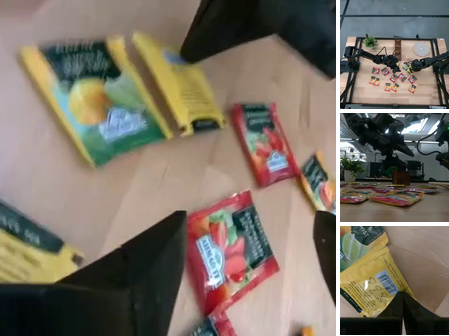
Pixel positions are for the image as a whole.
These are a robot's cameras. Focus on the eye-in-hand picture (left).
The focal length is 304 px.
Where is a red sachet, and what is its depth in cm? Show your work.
Position in the image: (228, 245)
Opposite edges: (209, 207), (243, 295)
Span in pixels = √((243 − 209)² + (295 − 207)²) = 94 px
True span ≈ 6.3 cm
Depth = focal length × true span ÷ span in pixels = 304 × 6.3 ÷ 94 = 20.4 cm
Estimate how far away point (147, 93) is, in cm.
20.7
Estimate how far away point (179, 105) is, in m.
0.217
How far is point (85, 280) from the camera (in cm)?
5.8
